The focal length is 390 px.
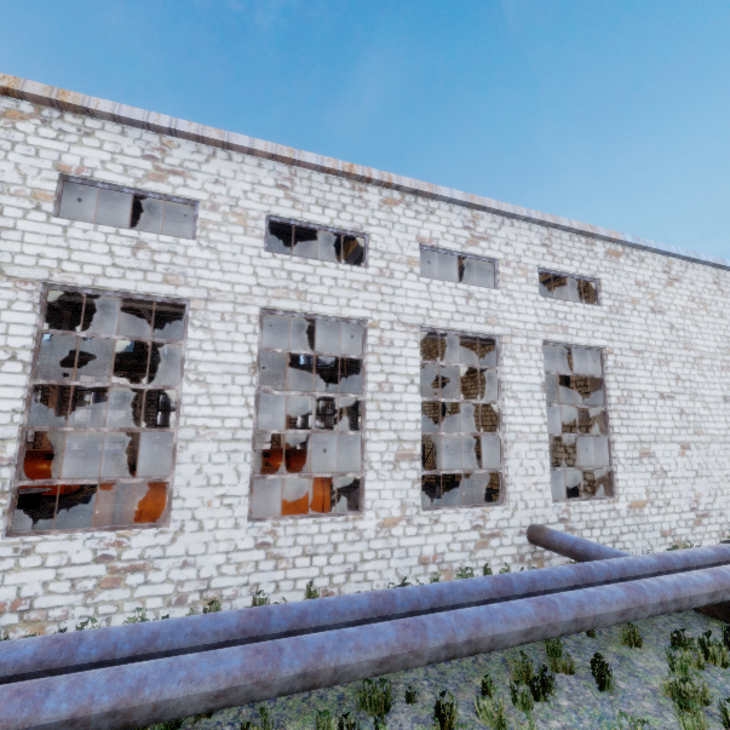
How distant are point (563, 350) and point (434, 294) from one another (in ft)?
20.0

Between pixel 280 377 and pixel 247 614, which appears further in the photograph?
pixel 280 377

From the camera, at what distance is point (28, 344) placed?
7845 millimetres

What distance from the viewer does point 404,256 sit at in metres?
11.4

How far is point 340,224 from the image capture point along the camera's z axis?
1076 centimetres

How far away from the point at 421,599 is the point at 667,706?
12.4 feet

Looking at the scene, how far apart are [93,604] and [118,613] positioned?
489mm

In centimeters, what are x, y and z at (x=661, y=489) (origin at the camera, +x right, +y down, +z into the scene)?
(1038, 435, 1374)

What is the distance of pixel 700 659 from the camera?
22.2 feet

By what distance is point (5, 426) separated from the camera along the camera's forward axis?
7531 mm

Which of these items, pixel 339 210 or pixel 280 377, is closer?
pixel 339 210

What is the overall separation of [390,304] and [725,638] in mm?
9794

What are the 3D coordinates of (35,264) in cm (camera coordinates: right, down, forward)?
(-696, -213, 808)

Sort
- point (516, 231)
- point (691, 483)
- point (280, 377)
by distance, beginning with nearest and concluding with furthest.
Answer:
point (516, 231), point (691, 483), point (280, 377)

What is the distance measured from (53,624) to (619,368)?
1702 cm

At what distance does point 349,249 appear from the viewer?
586 inches

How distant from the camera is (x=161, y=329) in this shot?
25.4m

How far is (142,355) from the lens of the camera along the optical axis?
24809 mm

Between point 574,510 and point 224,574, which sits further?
point 574,510

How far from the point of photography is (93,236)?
8.54 m

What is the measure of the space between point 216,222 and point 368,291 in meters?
4.26

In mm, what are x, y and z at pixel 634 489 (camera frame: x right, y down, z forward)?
(9148, 4214, 13289)

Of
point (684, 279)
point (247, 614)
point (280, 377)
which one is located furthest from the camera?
point (280, 377)
